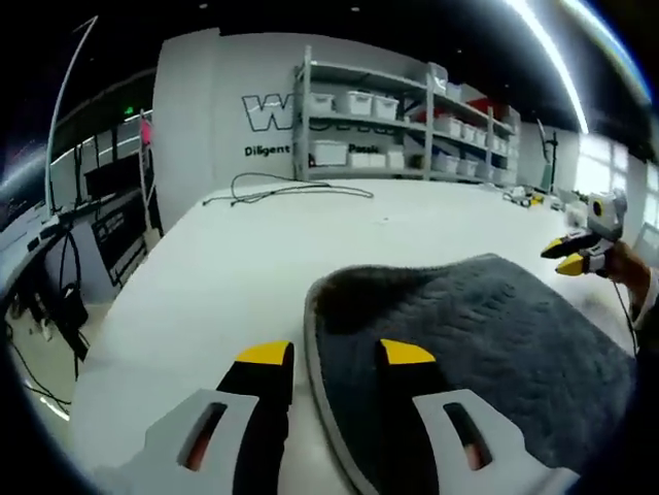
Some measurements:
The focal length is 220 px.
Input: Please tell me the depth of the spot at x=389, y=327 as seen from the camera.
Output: ~0.17 meters
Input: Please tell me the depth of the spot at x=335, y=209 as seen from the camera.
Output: ~0.53 meters
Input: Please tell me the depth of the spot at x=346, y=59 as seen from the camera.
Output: ~2.10 meters
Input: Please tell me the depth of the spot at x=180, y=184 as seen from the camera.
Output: ~1.92 meters
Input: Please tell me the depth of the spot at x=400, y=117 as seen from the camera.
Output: ~2.58 meters
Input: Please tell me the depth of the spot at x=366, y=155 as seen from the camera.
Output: ~2.38 meters
